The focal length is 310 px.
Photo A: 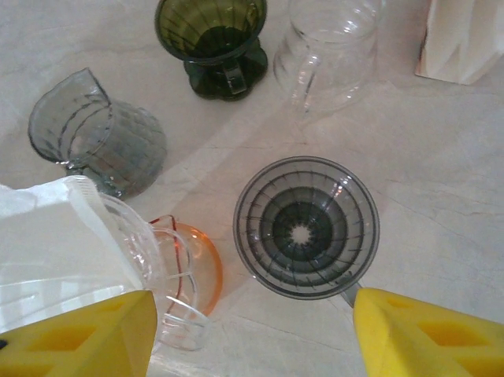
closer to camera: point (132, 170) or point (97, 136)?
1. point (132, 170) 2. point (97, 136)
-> 1
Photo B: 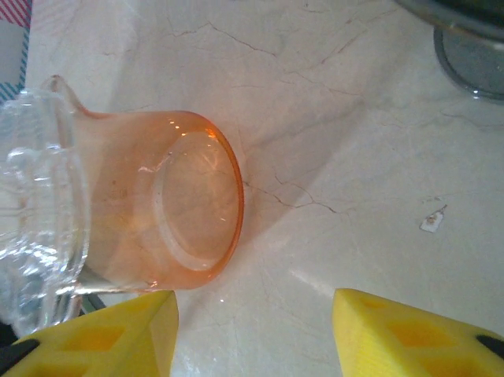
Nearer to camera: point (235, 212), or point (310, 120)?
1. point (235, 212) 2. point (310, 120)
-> 2
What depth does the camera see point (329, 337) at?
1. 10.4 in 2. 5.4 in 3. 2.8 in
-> 2
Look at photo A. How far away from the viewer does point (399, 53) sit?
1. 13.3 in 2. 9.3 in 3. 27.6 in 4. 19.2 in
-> 1
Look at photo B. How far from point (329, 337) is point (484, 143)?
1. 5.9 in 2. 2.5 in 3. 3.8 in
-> 3
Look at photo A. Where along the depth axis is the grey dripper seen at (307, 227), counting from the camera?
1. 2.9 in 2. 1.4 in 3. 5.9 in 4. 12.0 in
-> 4
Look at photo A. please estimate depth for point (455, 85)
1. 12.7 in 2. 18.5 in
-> 1
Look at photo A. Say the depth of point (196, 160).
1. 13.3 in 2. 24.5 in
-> 1
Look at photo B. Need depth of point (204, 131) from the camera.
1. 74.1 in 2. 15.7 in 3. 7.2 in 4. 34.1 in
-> 3
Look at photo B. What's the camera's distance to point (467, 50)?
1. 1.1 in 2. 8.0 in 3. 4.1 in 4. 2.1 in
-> 3
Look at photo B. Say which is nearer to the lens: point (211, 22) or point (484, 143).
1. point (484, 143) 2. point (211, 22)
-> 1
